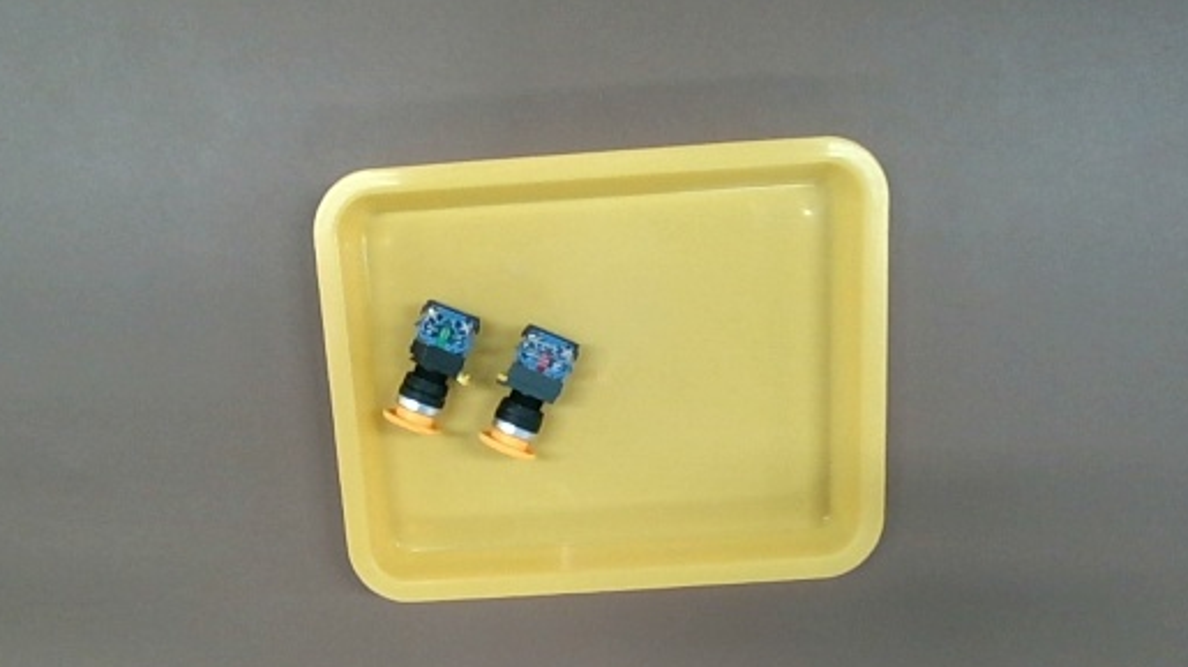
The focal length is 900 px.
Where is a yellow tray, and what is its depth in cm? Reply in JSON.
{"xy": [713, 273], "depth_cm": 54.7}
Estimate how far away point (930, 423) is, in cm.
56.2
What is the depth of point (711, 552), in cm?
56.7
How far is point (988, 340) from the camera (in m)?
0.55
